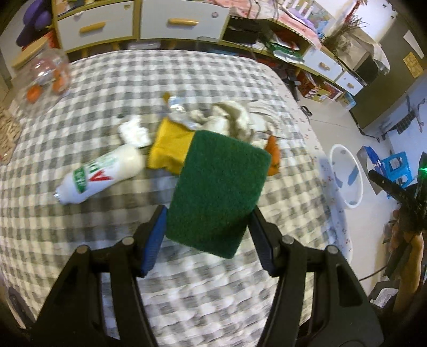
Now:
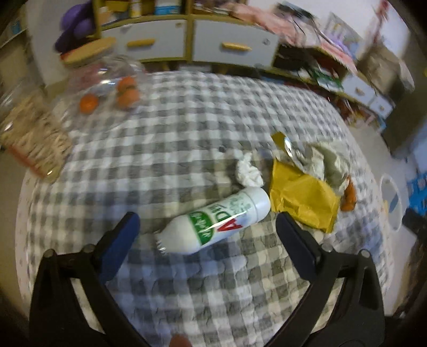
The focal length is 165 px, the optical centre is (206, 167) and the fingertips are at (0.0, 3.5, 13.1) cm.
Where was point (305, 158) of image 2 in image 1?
[205, 117]
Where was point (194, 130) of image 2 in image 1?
[103, 102]
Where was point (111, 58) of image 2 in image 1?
[42, 55]
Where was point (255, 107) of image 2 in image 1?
[169, 75]
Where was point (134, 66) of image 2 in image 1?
[57, 59]
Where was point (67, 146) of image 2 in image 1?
[17, 131]
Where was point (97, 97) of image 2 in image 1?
[41, 86]
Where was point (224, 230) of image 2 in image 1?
[94, 180]
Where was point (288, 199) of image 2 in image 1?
[174, 156]
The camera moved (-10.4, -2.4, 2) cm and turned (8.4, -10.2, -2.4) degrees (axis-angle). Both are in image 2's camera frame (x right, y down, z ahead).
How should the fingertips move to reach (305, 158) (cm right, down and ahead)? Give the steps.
In image 1: (205, 117)
Lens distortion: too large to triangulate
Depth by eye ~ 21.0 cm
Right of the camera ~ 14.5 cm
Down from the camera ~ -1.4 cm
Offset = (right, down, depth) - fingertips = (14.5, -1.4, 21.0) - (0.0, 3.5, 13.1) = (14.5, -4.9, 7.9) cm
Between the fingers? no
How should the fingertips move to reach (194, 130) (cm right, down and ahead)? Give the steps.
In image 1: (103, 102)
Lens distortion: too large to triangulate
Depth by eye ~ 23.0 cm
Right of the camera ~ -1.7 cm
Down from the camera ~ -5.4 cm
Offset = (right, down, depth) - fingertips = (-1.7, -5.4, 23.0) - (0.0, 3.5, 13.1) = (-1.7, -8.9, 9.9) cm
Between the fingers? no
